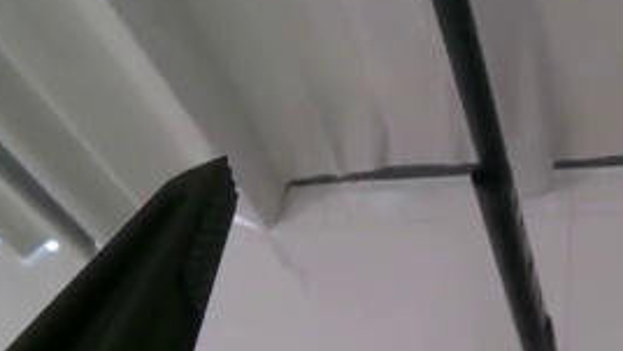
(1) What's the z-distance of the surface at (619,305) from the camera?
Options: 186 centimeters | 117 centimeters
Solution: 117 centimeters
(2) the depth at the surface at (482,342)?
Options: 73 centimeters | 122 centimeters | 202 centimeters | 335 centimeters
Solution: 122 centimeters
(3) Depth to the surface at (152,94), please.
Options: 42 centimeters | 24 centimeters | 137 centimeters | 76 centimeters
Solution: 137 centimeters
